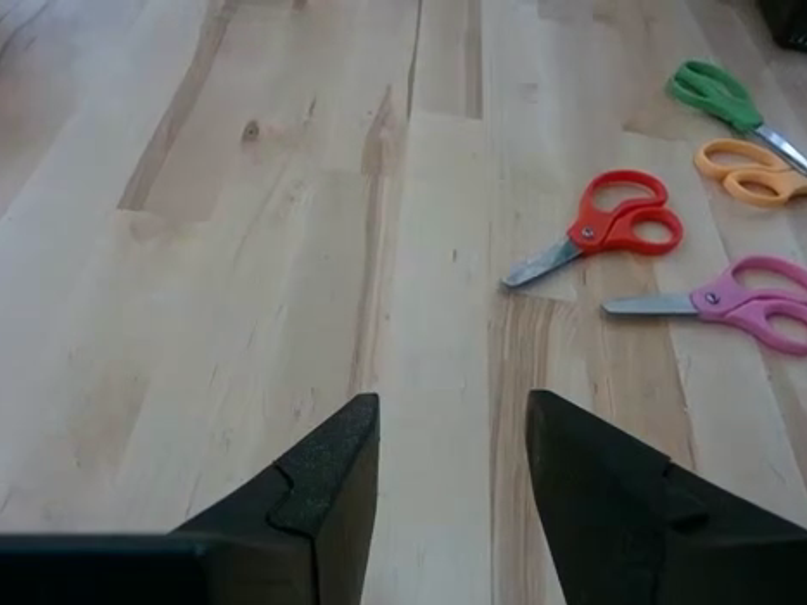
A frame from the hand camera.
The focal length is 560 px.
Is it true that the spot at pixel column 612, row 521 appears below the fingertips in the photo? yes
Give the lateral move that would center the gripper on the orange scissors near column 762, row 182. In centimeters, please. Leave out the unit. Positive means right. 20.0
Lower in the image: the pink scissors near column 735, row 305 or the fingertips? the fingertips
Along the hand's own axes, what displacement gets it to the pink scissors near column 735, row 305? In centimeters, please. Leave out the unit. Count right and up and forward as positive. 14.6, -2.9, 15.4
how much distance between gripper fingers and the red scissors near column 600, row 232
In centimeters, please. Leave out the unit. 19.9
